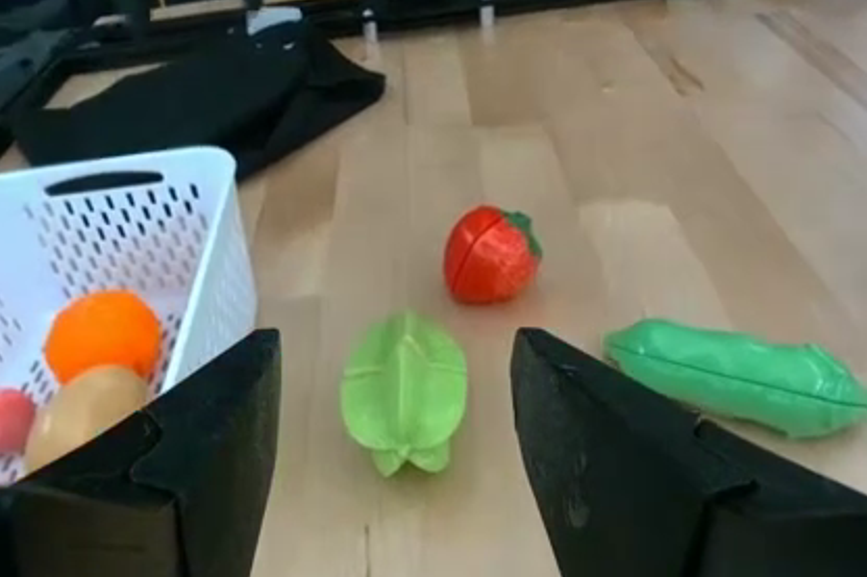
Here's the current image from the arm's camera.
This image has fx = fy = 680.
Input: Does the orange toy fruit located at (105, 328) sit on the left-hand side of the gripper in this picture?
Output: yep
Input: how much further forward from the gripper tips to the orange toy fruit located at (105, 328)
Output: 0.175 metres more.
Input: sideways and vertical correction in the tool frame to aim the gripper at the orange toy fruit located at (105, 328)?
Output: Move 0.116 metres left and 0.085 metres down.
